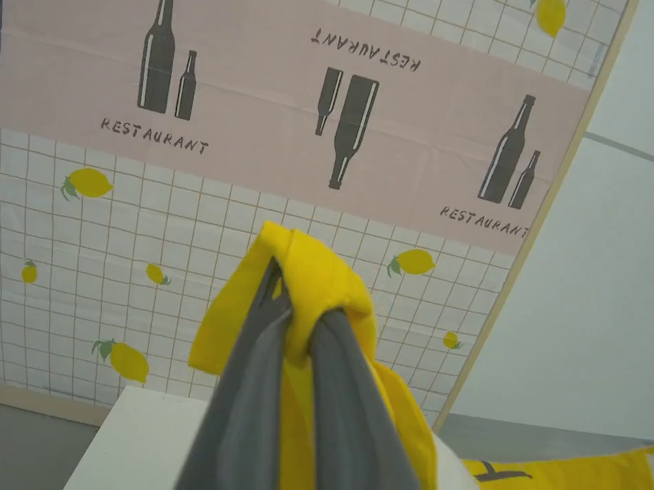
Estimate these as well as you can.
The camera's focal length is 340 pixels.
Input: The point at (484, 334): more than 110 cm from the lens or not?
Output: no
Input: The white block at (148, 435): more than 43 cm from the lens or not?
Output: yes
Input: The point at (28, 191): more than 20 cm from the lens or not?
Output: yes
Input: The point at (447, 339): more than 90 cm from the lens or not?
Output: no
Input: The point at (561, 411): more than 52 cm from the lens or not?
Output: yes
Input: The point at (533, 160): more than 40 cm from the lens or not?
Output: yes
